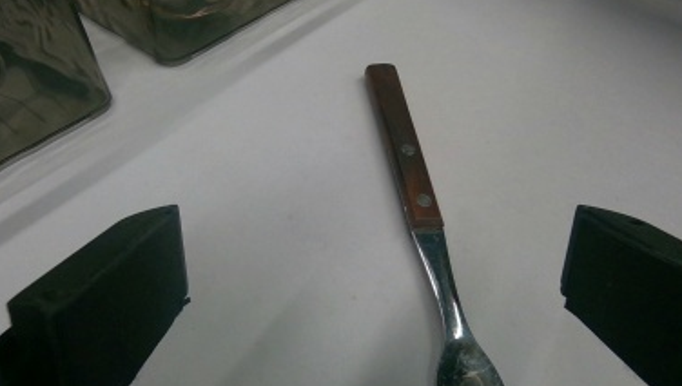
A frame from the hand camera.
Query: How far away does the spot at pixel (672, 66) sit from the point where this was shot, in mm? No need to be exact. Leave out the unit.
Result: 256
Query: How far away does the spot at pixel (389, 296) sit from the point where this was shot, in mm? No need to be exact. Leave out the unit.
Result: 139
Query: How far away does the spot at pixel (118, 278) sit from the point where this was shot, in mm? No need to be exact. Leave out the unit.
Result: 65
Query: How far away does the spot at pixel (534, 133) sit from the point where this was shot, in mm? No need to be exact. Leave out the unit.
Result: 201
